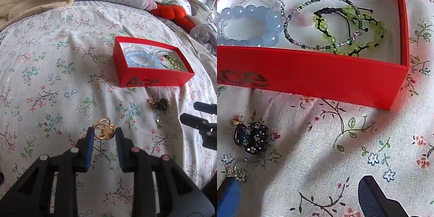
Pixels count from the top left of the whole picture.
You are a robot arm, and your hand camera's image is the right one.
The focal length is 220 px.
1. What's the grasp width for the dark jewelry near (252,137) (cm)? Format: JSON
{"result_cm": 2.7}
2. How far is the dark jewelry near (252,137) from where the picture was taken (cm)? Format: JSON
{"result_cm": 15.8}
